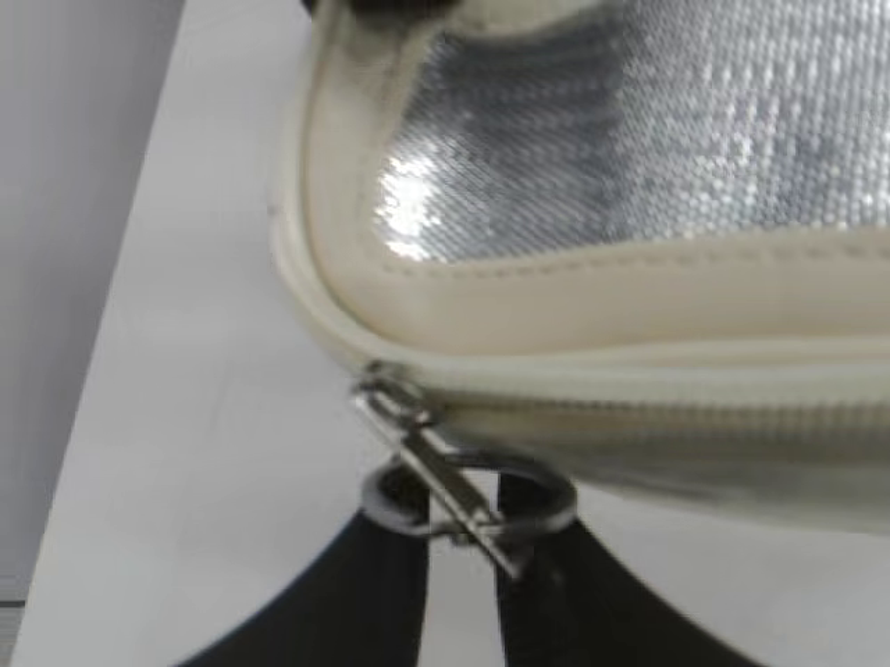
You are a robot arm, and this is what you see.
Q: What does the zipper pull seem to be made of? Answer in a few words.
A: Shiny metal
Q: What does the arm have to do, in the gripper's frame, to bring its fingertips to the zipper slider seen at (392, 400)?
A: Travel 0.4 inches left, 1.3 inches up and 0.8 inches back.
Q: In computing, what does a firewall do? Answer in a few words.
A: Filters network traffic
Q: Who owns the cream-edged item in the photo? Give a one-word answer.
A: Unknown
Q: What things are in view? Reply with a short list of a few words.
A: Zippered pouch, black gripper fingers, white surface
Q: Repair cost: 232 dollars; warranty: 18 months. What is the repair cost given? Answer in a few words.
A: 232 dollars
